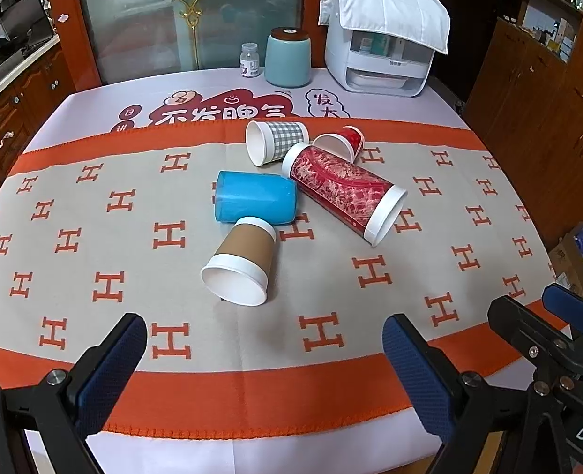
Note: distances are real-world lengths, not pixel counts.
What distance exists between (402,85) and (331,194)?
548 millimetres

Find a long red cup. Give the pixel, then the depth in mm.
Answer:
(346, 195), 381 mm

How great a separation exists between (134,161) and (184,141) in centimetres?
10.6

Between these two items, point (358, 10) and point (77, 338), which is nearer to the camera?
point (77, 338)

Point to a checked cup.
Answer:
[276, 141]

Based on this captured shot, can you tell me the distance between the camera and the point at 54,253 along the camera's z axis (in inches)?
13.80

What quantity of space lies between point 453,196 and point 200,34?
795 millimetres

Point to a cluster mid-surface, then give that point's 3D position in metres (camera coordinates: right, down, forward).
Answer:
[256,198], at (-0.046, -0.051, 0.376)

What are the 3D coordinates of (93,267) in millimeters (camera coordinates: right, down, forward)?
(-288, 46, 349)

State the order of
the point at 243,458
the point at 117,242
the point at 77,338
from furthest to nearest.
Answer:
the point at 117,242 → the point at 77,338 → the point at 243,458

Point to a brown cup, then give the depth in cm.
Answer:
[238, 263], 30.4 cm

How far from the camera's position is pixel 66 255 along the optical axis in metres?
0.352

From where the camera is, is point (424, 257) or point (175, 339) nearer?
point (175, 339)

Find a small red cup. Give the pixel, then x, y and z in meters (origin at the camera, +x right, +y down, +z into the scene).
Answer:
[342,141], at (0.083, -0.151, 0.439)

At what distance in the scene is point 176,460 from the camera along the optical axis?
231 millimetres

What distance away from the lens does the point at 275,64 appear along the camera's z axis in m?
0.625

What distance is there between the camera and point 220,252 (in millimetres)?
319

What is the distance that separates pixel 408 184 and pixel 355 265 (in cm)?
21.7

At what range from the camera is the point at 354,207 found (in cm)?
37.6

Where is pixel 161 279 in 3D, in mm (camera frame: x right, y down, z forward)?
(-173, 58, 355)

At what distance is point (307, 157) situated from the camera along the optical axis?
412mm

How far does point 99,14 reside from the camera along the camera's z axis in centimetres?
50.6
